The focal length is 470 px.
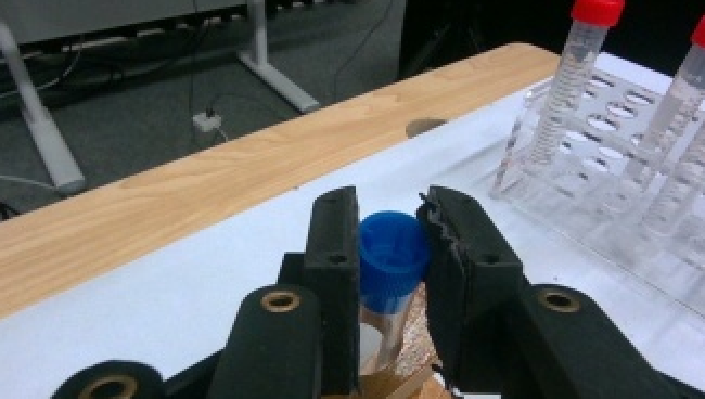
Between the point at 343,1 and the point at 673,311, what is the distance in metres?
2.45

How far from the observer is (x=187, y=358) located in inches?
8.08

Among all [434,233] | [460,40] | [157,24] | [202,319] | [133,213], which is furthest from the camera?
[157,24]

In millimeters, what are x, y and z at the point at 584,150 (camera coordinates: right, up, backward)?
(125, 26, -256)

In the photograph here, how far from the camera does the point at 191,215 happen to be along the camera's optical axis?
304 millimetres

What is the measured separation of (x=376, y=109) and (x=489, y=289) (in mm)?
364

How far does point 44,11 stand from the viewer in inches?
50.61

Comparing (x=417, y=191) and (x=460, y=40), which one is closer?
(x=417, y=191)

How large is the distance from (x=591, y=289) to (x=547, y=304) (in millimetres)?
214

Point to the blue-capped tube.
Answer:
[391, 267]

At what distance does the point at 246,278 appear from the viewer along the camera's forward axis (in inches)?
9.53

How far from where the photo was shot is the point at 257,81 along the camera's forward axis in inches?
67.54

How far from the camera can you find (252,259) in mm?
253

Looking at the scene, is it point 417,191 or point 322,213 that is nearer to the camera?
point 322,213

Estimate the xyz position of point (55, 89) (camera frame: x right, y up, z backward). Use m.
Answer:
(-0.997, 0.367, -1.569)

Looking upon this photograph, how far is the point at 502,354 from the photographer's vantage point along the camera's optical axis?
0.244 ft

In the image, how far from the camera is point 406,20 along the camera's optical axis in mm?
1416

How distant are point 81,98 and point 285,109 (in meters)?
0.67
